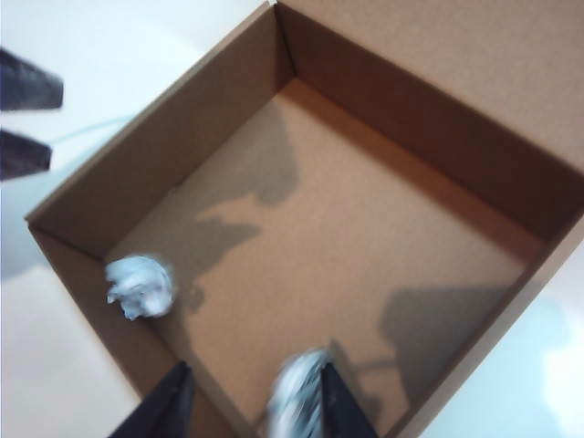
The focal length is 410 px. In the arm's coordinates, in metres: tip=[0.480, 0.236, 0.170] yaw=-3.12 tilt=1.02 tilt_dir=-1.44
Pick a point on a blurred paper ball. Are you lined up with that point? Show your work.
Blurred paper ball: at (297, 394)
Going straight down, the gripper lands at: (320, 402)
Error right in the image ≈ -0.010 m
Error up in the image ≈ 0.003 m
Image right, in the arm's axes = (cos(yaw), sin(yaw)) = (cos(-3.12), sin(-3.12)) = (-1.000, -0.022)
Image up, in the arm's axes = (-sin(yaw), cos(yaw)) = (0.022, -1.000)
Move = error right × image right + error up × image up = -0.010 × (-1.000, -0.022) + 0.003 × (0.022, -1.000) = (0.010, -0.003) m
Target = tip + move = (0.480, 0.236) + (0.010, -0.003) = (0.490, 0.233) m
Length of the move = √(0.010² + (-0.003)²) = 0.010 m
Lined up (within 0.02 m)? 0.010 < 0.02, so yes
